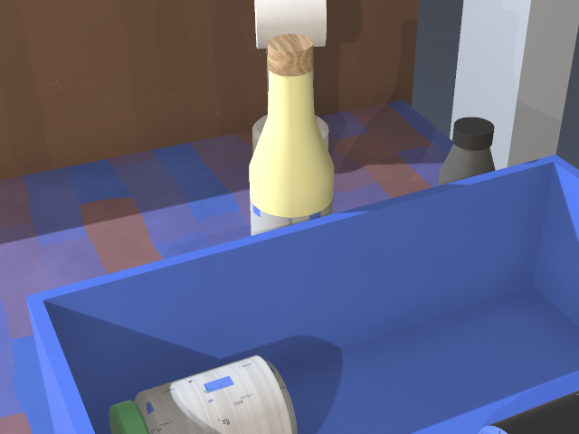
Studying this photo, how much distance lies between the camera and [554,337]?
68.7 centimetres

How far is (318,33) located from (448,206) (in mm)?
258

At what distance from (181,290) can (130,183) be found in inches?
12.83

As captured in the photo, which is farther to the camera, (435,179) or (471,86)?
(471,86)

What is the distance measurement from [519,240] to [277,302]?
0.208 m

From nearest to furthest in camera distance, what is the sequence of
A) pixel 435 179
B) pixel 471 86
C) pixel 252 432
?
pixel 252 432
pixel 435 179
pixel 471 86

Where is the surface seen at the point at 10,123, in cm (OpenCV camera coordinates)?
(-26.9, -9.0, 87.0)

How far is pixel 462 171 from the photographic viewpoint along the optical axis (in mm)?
681

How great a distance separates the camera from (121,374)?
59.7cm

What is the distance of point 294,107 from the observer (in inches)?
23.43

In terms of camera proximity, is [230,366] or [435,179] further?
[435,179]

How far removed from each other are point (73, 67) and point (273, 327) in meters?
0.375

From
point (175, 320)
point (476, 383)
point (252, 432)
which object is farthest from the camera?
point (476, 383)

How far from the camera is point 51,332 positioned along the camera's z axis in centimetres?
51.7

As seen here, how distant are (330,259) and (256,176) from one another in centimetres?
7.7

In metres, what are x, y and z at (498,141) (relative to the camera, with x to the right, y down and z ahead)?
(0.432, -0.157, 1.872)

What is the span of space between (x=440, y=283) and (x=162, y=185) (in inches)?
12.56

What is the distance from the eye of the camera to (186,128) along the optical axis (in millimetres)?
949

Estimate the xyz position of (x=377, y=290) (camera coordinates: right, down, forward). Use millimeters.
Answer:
(65, 54, 664)

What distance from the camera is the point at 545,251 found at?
0.713m

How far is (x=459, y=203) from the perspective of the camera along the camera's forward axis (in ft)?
2.151

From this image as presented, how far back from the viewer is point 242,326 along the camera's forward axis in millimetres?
623

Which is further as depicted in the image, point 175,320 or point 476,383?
point 476,383
